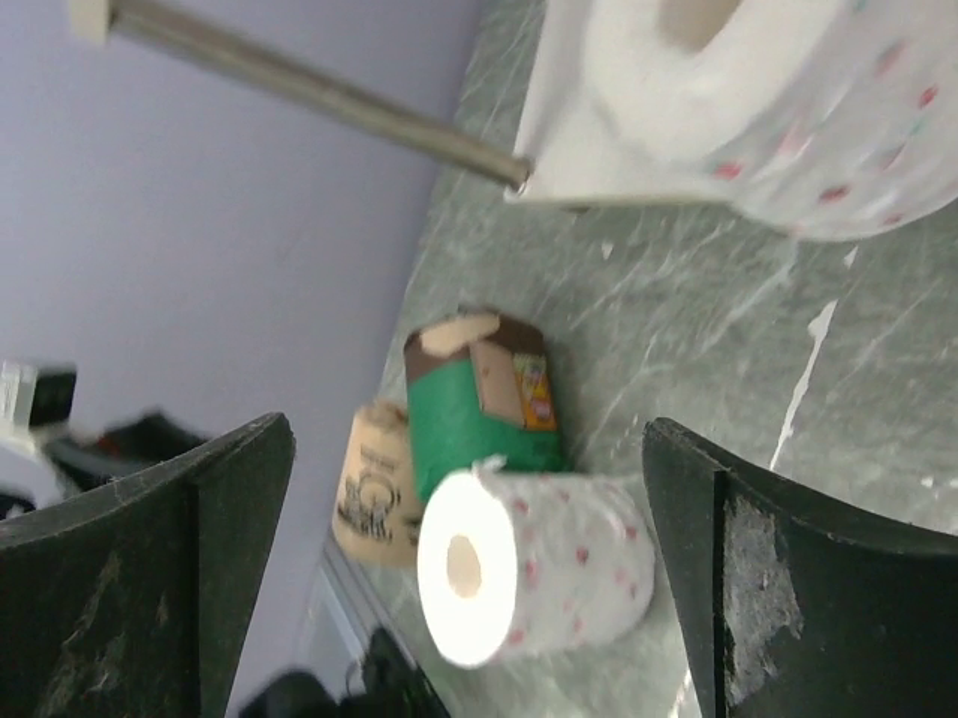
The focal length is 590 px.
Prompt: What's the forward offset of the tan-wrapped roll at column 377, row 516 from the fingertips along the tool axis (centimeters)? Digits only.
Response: 13.1

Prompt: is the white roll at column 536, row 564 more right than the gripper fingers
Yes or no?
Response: yes

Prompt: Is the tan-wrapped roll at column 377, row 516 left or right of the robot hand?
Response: left

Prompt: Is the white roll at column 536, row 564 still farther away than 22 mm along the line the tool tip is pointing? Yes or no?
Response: yes

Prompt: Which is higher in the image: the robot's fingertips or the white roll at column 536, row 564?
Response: the robot's fingertips

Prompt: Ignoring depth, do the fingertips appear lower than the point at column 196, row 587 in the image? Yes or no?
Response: no

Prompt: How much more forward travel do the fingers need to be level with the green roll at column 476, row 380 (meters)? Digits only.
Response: 0.170

